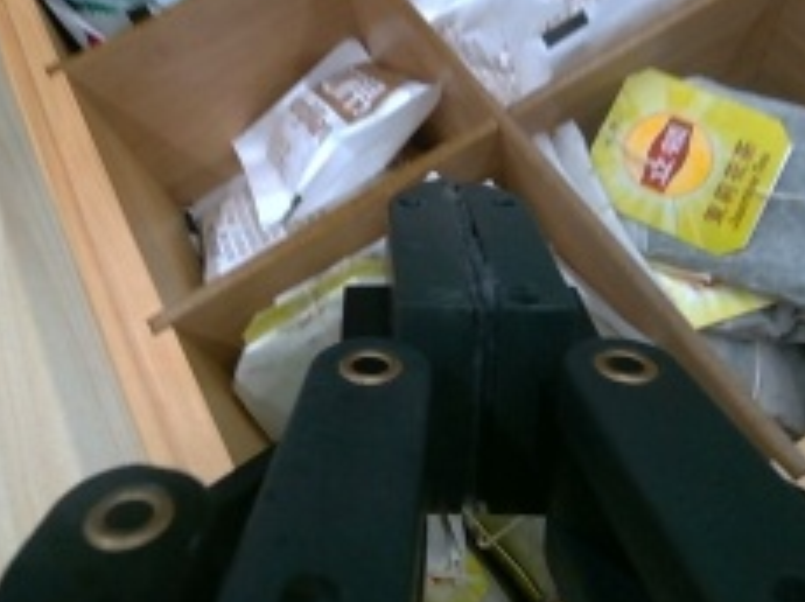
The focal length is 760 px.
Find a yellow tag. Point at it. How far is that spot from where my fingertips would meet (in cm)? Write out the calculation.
Where the fingertips would meet: pixel (443, 236), depth ≈ 11.2 cm
Yellow tag: pixel (691, 148), depth ≈ 14.0 cm
Forward = object depth - fingertip depth = 14.0 - 11.2 = 2.8 cm
Right of the fingertips ≈ 4.8 cm
Down from the fingertips ≈ -1.4 cm
Straight-line distance = √(forward² + right² + down²) = √(2.8² + 4.8² + (-1.4)²) = 5.7 cm
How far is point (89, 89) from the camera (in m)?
0.17
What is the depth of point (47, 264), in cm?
23.2
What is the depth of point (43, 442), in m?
0.20
